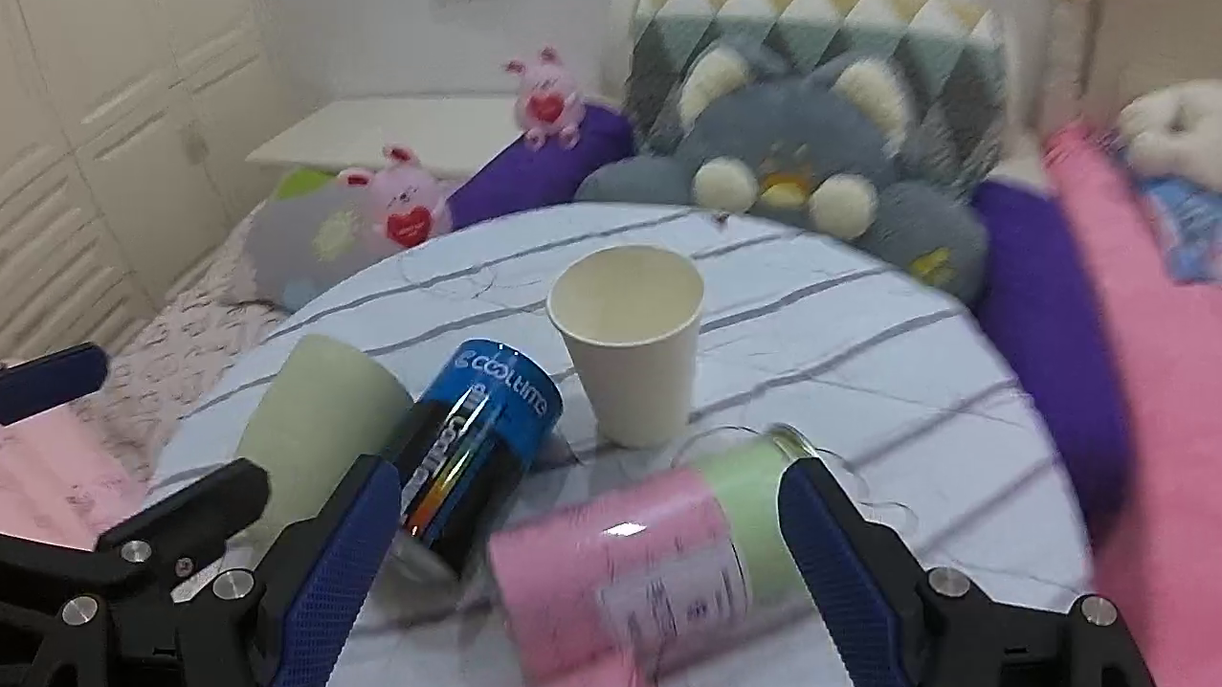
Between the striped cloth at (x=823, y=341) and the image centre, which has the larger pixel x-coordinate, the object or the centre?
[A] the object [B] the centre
A
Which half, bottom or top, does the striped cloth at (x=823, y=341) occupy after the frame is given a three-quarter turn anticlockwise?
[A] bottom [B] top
A
